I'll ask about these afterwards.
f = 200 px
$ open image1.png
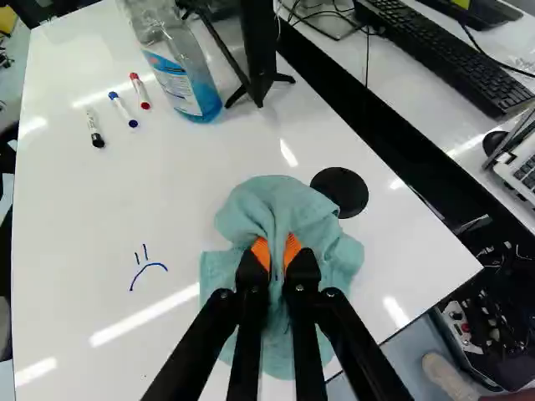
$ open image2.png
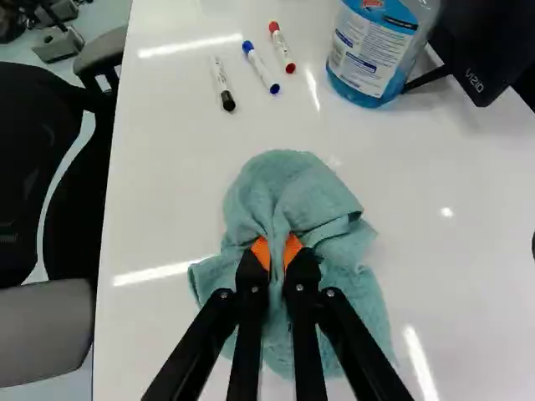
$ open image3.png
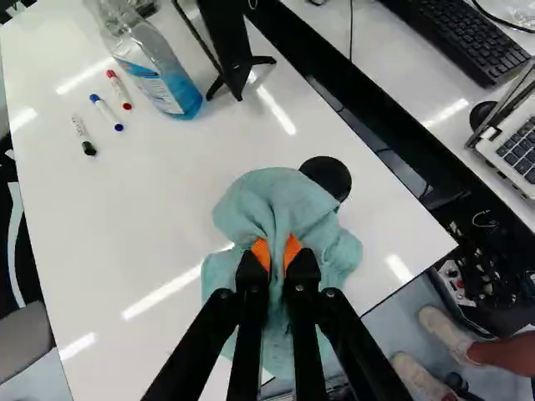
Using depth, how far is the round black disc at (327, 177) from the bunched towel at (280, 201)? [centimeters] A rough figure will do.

roughly 16 centimetres

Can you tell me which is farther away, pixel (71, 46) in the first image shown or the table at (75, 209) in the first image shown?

pixel (71, 46) in the first image shown

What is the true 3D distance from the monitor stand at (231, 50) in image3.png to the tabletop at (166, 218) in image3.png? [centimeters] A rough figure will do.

roughly 27 centimetres

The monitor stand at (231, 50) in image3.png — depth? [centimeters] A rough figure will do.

roughly 27 centimetres

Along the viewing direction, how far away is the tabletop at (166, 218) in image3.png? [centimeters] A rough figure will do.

roughly 34 centimetres

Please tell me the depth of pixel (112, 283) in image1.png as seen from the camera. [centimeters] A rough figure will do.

roughly 27 centimetres

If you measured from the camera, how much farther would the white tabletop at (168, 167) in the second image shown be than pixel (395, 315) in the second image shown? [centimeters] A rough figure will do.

roughly 7 centimetres

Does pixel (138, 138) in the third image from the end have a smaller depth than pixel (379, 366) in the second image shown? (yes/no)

no

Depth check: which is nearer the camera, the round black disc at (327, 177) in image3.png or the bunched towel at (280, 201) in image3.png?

the bunched towel

